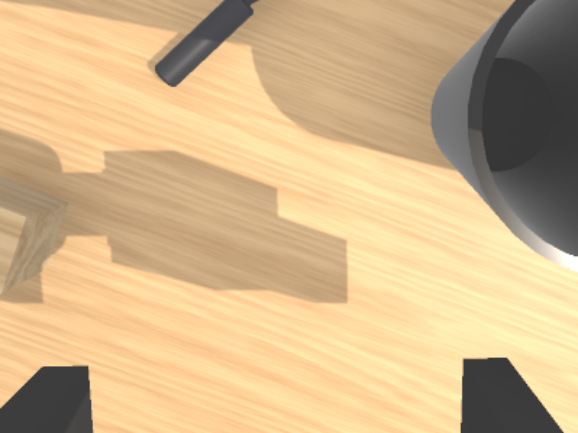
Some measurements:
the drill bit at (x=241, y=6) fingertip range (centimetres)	13
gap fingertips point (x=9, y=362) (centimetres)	14
